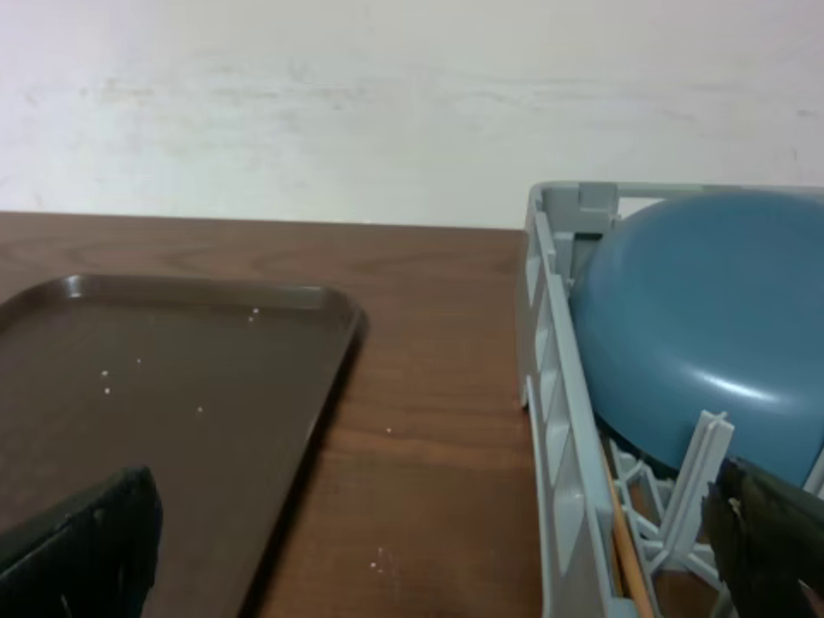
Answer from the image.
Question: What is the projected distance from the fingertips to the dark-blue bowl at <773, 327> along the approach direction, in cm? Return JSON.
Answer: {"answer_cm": 15.5}

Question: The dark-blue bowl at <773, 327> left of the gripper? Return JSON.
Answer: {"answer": false}

